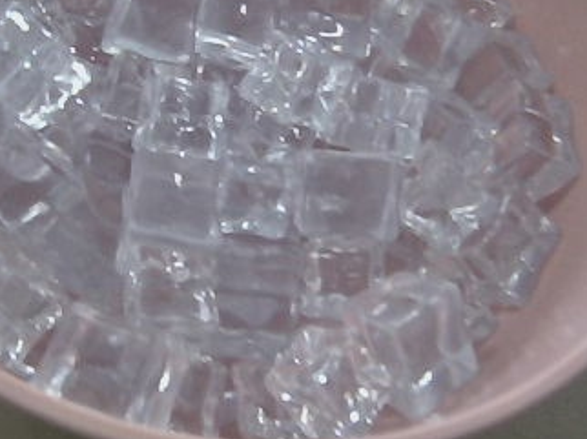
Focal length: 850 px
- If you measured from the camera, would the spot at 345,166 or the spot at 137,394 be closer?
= spot at 137,394
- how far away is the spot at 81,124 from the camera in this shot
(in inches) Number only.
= 7.8
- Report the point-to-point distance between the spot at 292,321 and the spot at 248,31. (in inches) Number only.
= 3.1
